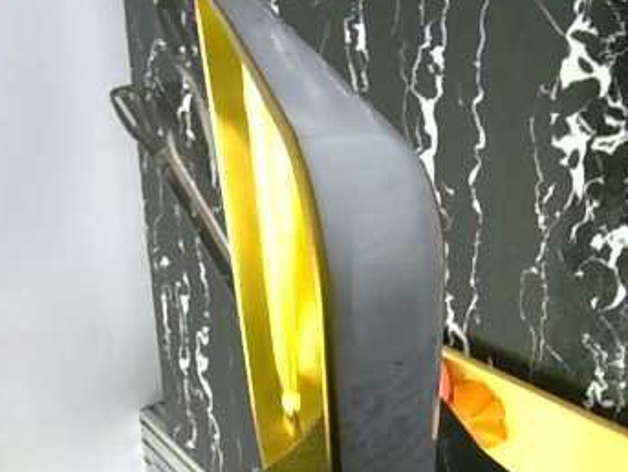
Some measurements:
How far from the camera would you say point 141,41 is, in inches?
26.9 inches or so.
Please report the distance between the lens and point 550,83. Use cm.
Estimated at 34.2 centimetres.
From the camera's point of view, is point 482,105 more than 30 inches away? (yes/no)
no
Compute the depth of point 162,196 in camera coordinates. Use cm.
It's about 72.0 centimetres away.
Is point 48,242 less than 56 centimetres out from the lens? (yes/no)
no
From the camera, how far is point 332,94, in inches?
It's about 3.9 inches away.
